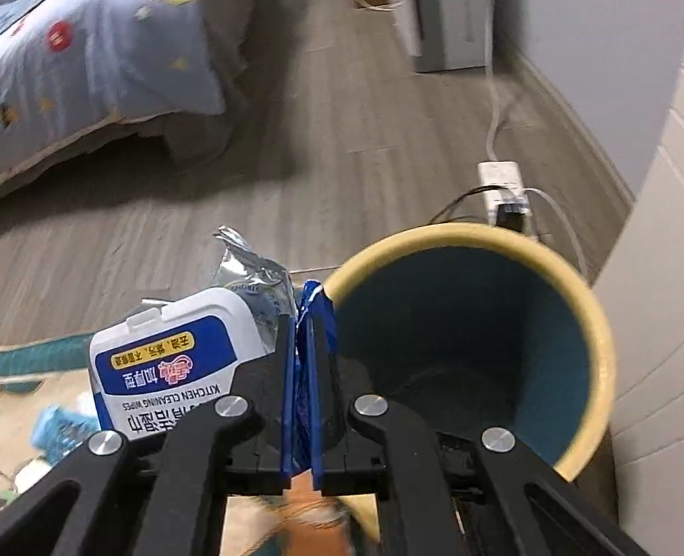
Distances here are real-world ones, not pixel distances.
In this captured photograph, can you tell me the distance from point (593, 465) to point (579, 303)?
0.308 metres

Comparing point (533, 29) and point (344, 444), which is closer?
point (344, 444)

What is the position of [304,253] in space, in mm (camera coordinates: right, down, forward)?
(-67, -44, 714)

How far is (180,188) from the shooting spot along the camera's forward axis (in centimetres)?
88.7

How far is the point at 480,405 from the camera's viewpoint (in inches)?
18.92

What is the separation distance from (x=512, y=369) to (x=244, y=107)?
821 millimetres

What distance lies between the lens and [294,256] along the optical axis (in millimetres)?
716

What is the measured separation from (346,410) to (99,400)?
0.436ft

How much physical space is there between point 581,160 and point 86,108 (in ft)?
3.579

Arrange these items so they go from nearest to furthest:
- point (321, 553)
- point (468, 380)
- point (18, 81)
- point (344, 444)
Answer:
point (344, 444) → point (321, 553) → point (468, 380) → point (18, 81)

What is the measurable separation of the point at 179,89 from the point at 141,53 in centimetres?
11.5

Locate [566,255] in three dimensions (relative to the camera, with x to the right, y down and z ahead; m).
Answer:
(0.385, -0.028, 0.612)

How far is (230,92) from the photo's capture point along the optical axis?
0.845 meters

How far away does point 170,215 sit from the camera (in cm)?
84.0

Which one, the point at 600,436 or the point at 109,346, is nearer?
the point at 109,346

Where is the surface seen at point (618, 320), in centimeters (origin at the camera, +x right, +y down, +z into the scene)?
(36.3, 6.6, 43.4)

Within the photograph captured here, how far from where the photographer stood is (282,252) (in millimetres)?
725

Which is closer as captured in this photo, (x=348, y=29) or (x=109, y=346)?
(x=109, y=346)

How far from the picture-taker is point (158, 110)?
28.54 inches

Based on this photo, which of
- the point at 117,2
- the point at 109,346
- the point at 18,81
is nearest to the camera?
the point at 109,346

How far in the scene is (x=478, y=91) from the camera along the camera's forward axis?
0.907 m

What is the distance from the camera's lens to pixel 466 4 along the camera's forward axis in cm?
81.4

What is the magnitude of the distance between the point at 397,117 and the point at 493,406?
0.687 meters
